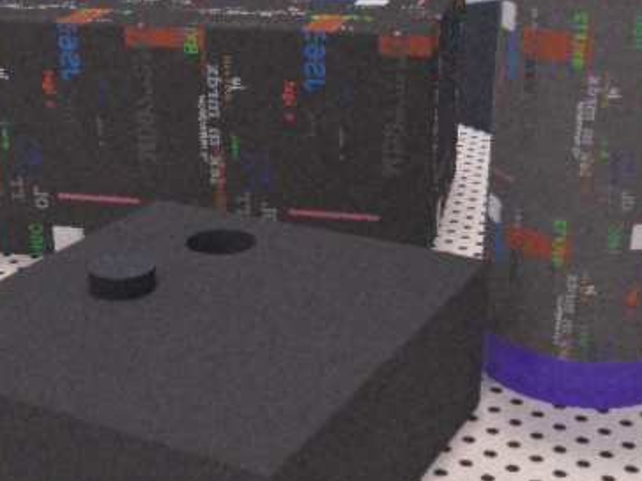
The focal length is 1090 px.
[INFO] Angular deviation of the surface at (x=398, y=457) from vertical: 0°
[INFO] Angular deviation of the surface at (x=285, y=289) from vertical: 90°
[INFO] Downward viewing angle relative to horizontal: 21°
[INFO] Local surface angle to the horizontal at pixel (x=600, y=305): 90°
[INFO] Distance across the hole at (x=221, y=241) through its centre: 0.021 meters
